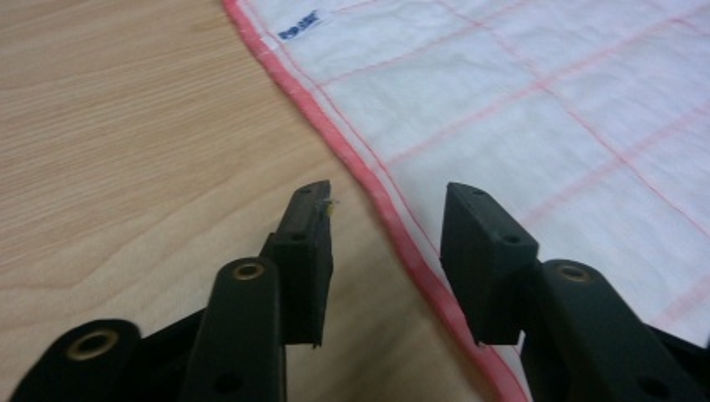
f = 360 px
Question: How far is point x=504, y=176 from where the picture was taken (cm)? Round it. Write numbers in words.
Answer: fourteen centimetres

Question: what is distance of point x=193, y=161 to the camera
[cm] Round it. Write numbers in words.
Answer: fourteen centimetres

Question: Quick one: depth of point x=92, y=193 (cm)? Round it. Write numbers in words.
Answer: thirteen centimetres

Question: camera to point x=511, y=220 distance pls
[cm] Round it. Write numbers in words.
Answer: eight centimetres

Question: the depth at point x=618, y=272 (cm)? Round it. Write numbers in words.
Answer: twelve centimetres

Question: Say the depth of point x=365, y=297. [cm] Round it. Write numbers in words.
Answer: eleven centimetres

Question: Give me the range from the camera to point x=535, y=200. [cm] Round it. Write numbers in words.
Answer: thirteen centimetres

